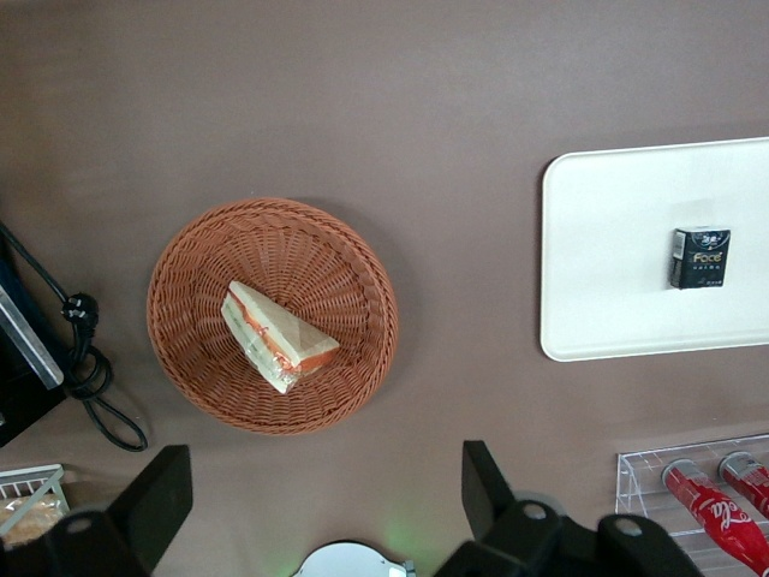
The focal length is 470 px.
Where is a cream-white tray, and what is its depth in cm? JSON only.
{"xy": [613, 266], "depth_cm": 58.7}
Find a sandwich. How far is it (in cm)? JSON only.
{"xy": [278, 335], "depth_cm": 50.0}
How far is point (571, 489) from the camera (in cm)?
68.5
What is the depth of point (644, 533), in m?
0.095
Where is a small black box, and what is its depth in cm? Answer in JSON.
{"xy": [699, 257], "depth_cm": 55.8}
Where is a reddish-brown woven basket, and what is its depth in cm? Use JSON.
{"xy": [198, 253], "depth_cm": 54.6}
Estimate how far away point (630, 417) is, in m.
0.651
